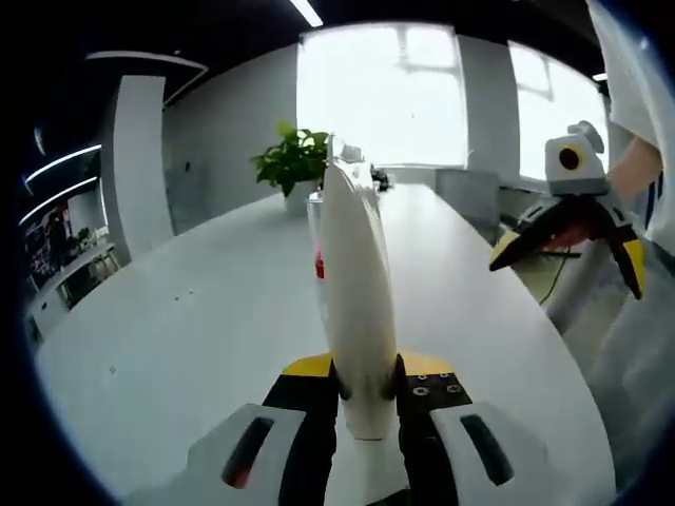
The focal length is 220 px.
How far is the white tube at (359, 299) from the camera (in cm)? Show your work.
Real span ≈ 2.4 cm
Opposite edges: (326, 302), (391, 297)
Apparent span = √((391 − 326)² + (302 − 297)²) = 65 px
Distance = focal length × real span ÷ apparent span = 220 × 2.4 ÷ 65 = 8.1 cm
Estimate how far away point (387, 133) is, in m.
1.92
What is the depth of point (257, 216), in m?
0.88
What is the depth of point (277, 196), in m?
1.38
